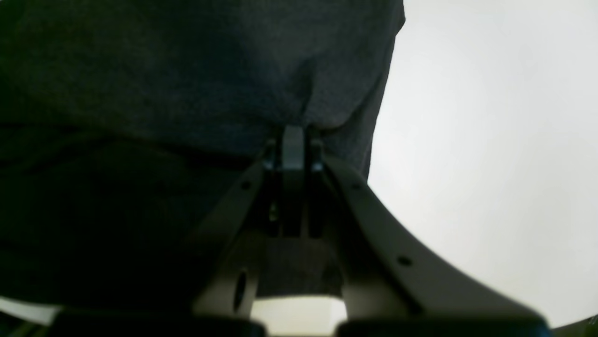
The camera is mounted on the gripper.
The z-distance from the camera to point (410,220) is 7.9 inches.
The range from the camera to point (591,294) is 8.6 inches.
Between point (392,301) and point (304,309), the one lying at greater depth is point (304,309).
